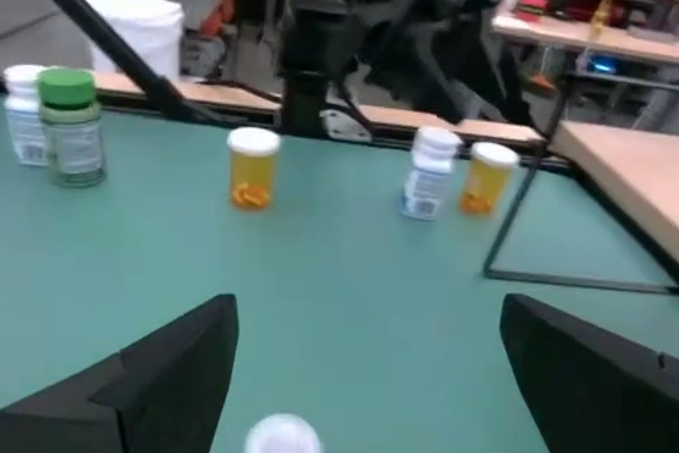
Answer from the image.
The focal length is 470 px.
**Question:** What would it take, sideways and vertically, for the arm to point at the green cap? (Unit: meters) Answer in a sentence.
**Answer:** Aiming the tool tip at the green cap without moving forward requires 0.220 meters to the left and 0.035 meters up.

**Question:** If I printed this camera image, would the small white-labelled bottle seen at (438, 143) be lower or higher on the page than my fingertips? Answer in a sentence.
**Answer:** In the camera image, the small white-labelled bottle seen at (438, 143) appears higher than the fingertips.

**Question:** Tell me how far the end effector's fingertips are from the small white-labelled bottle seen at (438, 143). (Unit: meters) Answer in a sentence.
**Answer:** The distance separating the small white-labelled bottle seen at (438, 143) from the fingertips is 0.350 meters.

